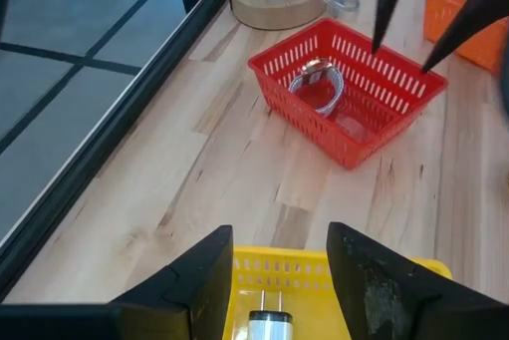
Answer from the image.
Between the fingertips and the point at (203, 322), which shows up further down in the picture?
In the picture, the point at (203, 322) appears further down.
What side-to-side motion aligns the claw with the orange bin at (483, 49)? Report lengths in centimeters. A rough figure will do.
Maybe 23 centimeters to the right.
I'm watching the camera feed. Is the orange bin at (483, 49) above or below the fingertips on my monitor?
The orange bin at (483, 49) appears above the fingertips in the photo.
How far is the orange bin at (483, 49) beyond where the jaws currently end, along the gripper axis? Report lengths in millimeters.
About 268 millimeters.
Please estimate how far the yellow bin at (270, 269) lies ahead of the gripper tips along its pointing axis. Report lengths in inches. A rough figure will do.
Around 4 inches forward.
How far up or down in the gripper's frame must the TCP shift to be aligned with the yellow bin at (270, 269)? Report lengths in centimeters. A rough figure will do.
You'd move 8 centimeters down.
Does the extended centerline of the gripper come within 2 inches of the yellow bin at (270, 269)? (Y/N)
N
